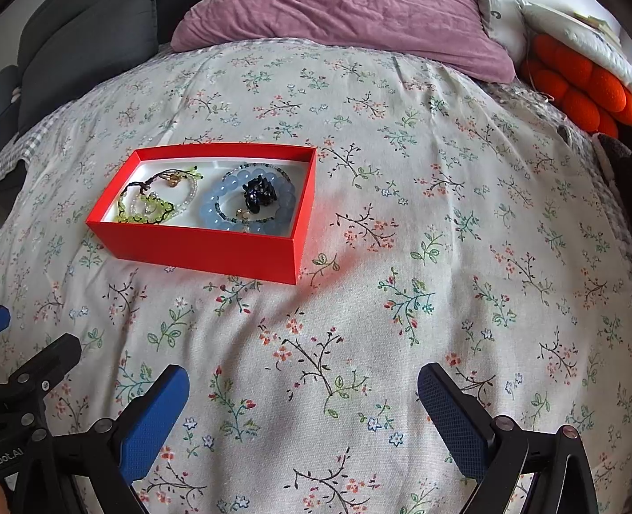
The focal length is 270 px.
### Which object, the surface at 275,180 or the surface at 378,141, has more distance to the camera?
The surface at 378,141.

### Which object, the surface at 199,98 or the surface at 294,218, has more distance to the camera?
The surface at 199,98.

### Along the viewing direction, how far away is the surface at 210,335?
About 17.7 centimetres.

### need distance the surface at 378,141 to the surface at 315,345
About 22.9 centimetres.

### camera to the surface at 315,345 distance pls
About 17.6 centimetres.

### From the camera, how far is the surface at 124,209?
About 18.8 centimetres.

